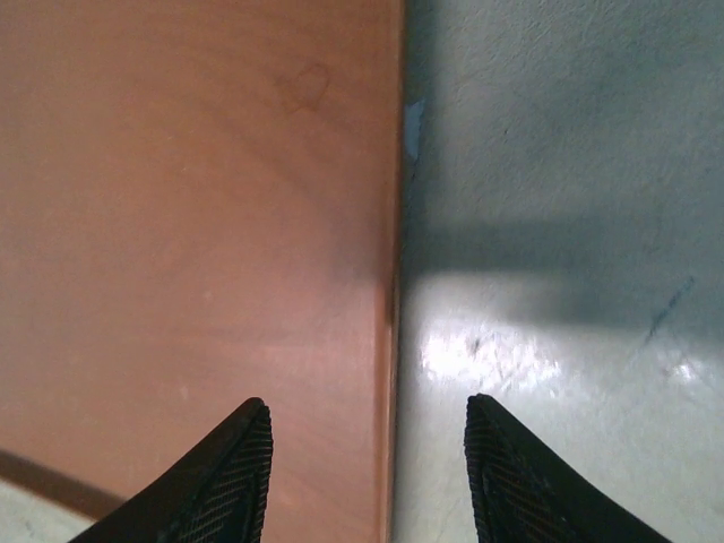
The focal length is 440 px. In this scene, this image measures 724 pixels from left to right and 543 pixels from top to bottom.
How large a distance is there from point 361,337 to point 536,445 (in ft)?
0.23

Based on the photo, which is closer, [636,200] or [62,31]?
[636,200]

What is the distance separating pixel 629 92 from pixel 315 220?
0.08 meters

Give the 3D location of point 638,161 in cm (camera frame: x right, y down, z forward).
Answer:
(6.0, -2.3, 9.5)

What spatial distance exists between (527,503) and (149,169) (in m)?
0.14

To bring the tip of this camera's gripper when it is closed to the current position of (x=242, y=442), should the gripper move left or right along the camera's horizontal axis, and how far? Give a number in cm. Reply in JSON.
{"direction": "left", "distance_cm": 2.2}

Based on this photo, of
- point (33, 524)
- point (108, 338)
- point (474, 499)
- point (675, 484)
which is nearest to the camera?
point (474, 499)

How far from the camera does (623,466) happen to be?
116 mm

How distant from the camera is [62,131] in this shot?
15.4 cm

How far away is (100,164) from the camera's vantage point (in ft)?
0.50

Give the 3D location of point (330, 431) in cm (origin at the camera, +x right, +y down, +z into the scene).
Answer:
(-1.1, 5.5, 15.0)

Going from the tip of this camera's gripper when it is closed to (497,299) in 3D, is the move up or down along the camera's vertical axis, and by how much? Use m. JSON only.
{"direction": "up", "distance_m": 0.025}

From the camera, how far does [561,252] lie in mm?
107

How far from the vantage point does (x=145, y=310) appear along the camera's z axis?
0.17 m

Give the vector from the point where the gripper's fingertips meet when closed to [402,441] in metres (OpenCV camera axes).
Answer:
(0.011, 0.023, 0.046)

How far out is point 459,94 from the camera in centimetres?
10.4

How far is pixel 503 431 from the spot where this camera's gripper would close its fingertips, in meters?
0.03

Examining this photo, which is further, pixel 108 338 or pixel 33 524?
pixel 33 524

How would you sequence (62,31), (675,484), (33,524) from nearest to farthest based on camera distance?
(675,484) → (62,31) → (33,524)

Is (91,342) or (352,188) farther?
(91,342)

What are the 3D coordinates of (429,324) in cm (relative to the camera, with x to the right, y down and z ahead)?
(1.9, 1.6, 12.6)

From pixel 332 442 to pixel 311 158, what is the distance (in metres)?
0.10

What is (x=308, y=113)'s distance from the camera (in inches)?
4.63

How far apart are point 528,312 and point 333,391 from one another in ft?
0.22

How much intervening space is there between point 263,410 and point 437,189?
67 mm

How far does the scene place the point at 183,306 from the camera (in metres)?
0.16

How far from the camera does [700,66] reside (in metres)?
0.09
